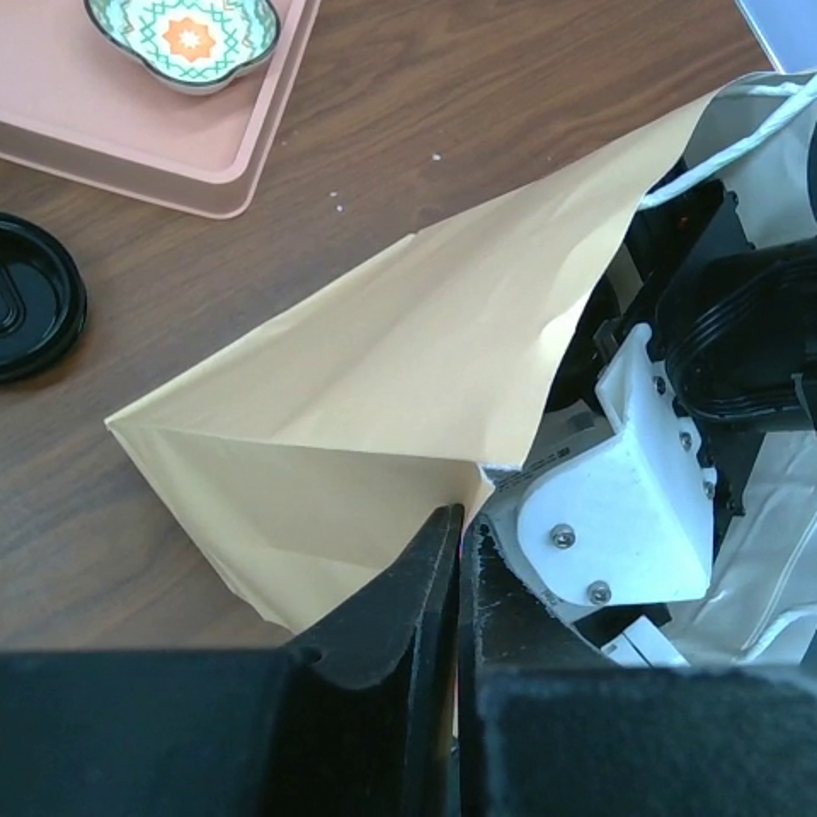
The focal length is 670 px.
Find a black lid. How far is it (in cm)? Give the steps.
Location: (14, 288)
Edges: (15, 217), (15, 378)
Span in pixels = 378 - 217 = 161 px
True span: about 8.5 cm
Depth = focal length * true span / span in pixels = 670 * 8.5 / 161 = 35.4 cm
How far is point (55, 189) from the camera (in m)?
0.379
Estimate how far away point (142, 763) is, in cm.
3.0
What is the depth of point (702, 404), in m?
0.191
